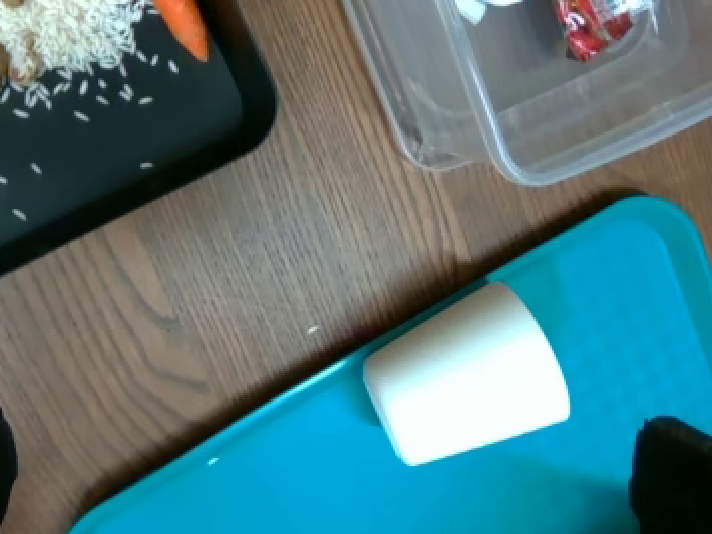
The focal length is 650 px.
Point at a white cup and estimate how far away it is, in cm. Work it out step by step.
Position in the image: (464, 380)
Edges: (381, 417), (548, 342)
Size in pixels = sqrt((548 - 381)^2 + (417 - 342)^2) = 183 px
Real size ≈ 9.0 cm
Depth = focal length * real size / size in pixels = 650 * 9.0 / 183 = 32.0 cm
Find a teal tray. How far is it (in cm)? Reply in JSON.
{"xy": [293, 492], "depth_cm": 36.0}
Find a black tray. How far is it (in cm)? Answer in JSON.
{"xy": [119, 159], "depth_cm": 31.7}
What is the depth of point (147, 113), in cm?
31.7
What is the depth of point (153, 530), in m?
0.343
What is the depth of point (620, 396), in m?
0.409
